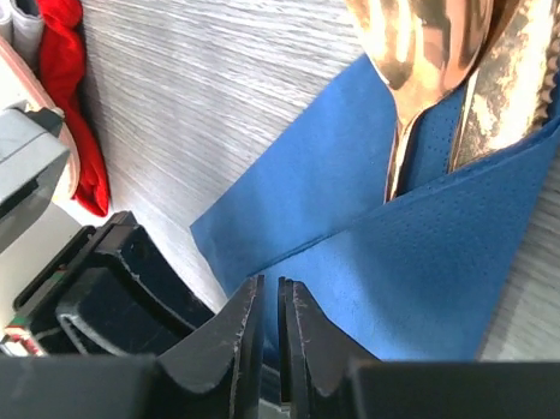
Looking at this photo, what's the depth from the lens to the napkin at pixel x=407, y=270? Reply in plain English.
Maybe 0.14 metres.
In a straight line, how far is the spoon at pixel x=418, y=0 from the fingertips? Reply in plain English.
I'd put it at 0.09 metres.
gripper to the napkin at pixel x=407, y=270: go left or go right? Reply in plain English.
Right!
